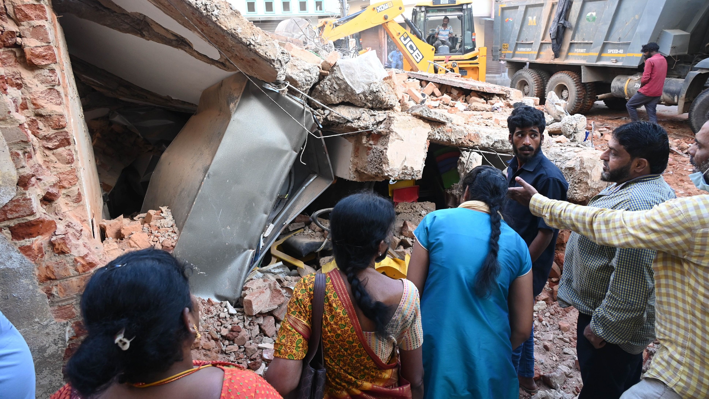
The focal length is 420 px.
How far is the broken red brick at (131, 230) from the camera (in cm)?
284.4
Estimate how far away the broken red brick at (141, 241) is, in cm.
281.6
